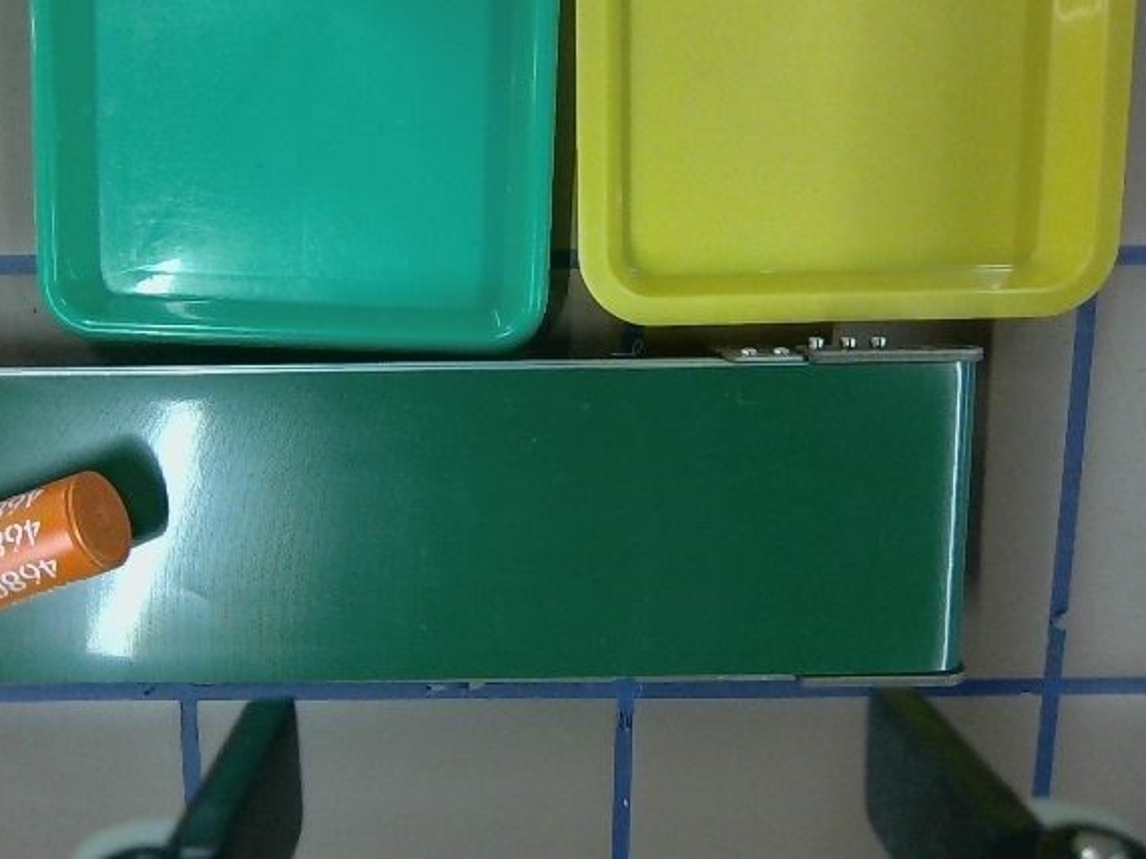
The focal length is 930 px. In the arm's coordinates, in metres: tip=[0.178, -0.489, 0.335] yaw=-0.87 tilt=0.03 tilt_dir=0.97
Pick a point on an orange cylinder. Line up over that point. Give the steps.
Orange cylinder: pixel (51, 536)
Spot straight below the gripper: (540, 454)
Error right in the image ≈ -0.214 m
Error up in the image ≈ -0.027 m
Image right, in the arm's axes = (cos(yaw), sin(yaw)) = (cos(-0.87), sin(-0.87)) = (0.645, -0.764)
Image up, in the arm's axes = (-sin(yaw), cos(yaw)) = (0.764, 0.645)
Move = error right × image right + error up × image up = -0.214 × (0.645, -0.764) + (-0.027) × (0.764, 0.645) = (-0.159, 0.146) m
New position = tip + move = (0.178, -0.489) + (-0.159, 0.146) = (0.019, -0.343) m
Distance to move = √((-0.159)² + 0.146²) = 0.216 m
Lined up to begin with (within 0.02 m)? 0.216 ≥ 0.02, so no
